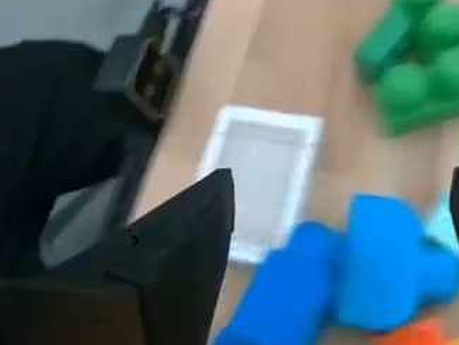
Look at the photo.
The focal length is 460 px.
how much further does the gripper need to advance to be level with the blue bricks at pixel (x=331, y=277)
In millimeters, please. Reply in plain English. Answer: Around 66 millimeters to go.
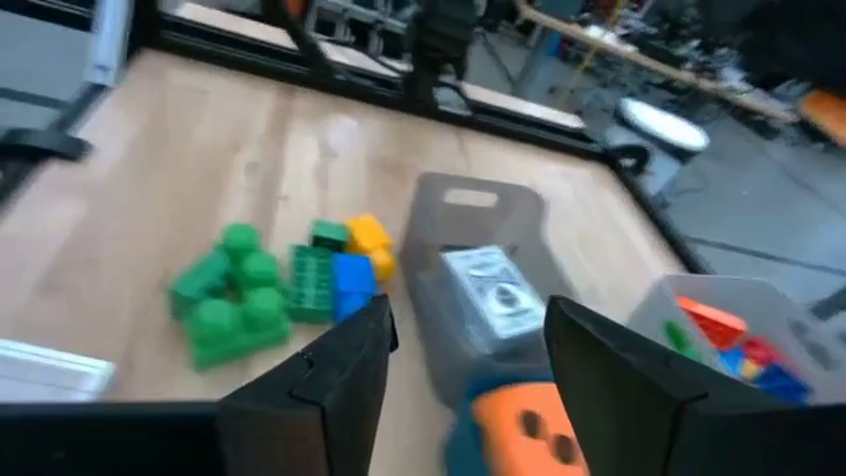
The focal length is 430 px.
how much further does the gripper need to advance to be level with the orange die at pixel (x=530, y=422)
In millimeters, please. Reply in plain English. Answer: Around 90 millimeters to go.
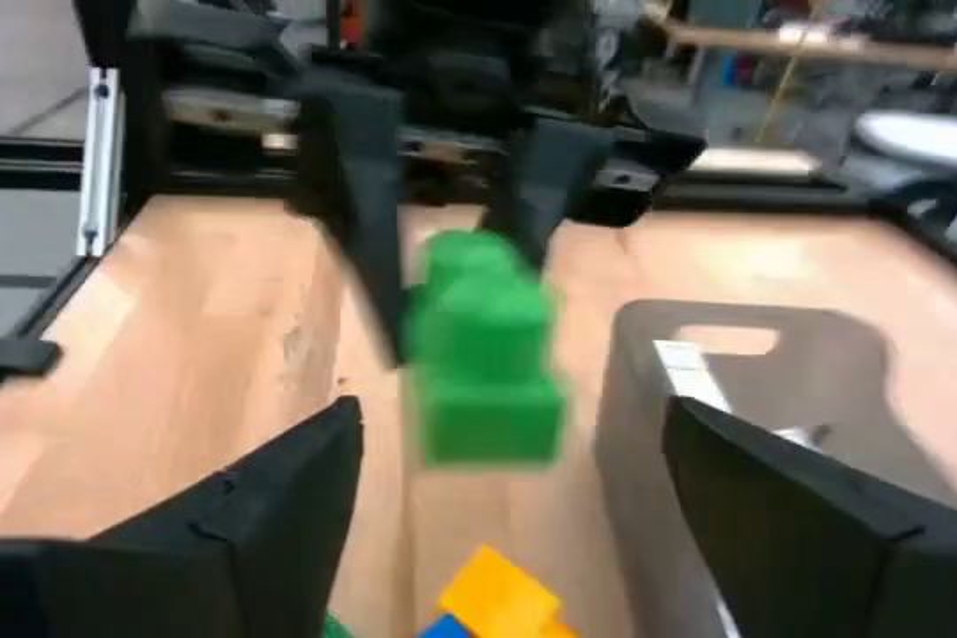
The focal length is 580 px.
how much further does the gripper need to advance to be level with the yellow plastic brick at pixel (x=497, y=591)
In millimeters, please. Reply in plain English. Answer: Around 70 millimeters to go.
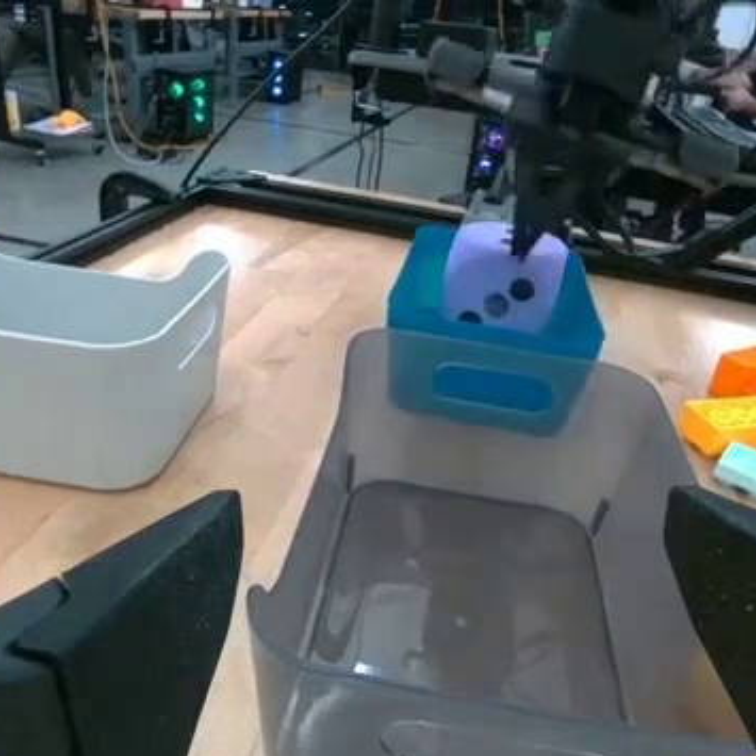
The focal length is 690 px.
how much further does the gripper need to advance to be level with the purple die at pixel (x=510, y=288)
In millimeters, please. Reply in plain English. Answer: Around 323 millimeters to go.
